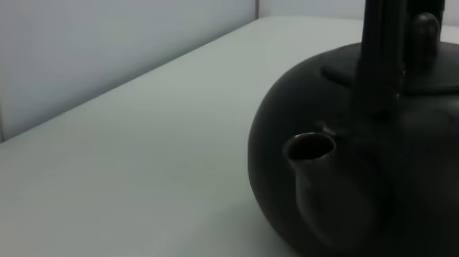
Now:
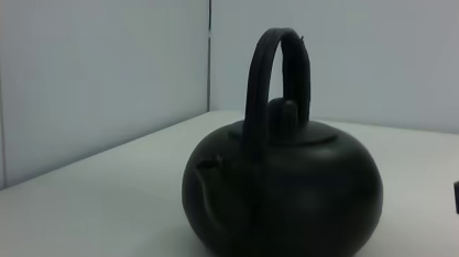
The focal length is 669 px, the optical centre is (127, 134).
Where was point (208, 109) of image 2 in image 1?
[257, 16]
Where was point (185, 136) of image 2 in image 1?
[231, 56]
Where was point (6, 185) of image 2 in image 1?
[2, 136]
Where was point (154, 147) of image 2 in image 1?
[193, 73]
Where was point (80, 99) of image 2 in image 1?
[95, 16]
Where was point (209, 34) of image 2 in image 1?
out of view
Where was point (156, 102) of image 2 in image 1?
[193, 13]
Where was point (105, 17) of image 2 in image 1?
out of view
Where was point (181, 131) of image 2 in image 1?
[225, 48]
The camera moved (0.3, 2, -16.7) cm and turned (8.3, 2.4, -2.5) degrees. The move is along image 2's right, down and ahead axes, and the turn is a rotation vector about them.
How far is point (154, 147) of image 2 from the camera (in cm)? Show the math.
Same point in image 1: (193, 73)
Lens distortion: small
Without the rotation = (193, 73) rotated by (-8.3, -2.4, 2.5) degrees = (165, 172)
Parallax in y = 172 - 147 = 25 px
Pixels from centre = 172 - 134 = 38 px
Depth = (focal length * move down - pixels from centre * move ahead) / parallax = (669 * 2 - 38 * (-16.7)) / 25 = (1338 - (-634.6)) / 25 = 1972.6 / 25 = 78.9 cm
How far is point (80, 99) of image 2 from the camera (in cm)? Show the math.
Same point in image 1: (95, 16)
Lens distortion: small
Without the rotation = (95, 16) rotated by (-8.3, -2.4, 2.5) degrees = (71, 112)
Parallax in y = 112 - 99 = 13 px
Pixels from centre = 112 - 134 = -22 px
Depth = (focal length * move down - pixels from centre * move ahead) / parallax = (669 * 2 - (-22) * (-16.7)) / 13 = (1338 - 367.4) / 13 = 970.6 / 13 = 74.7 cm
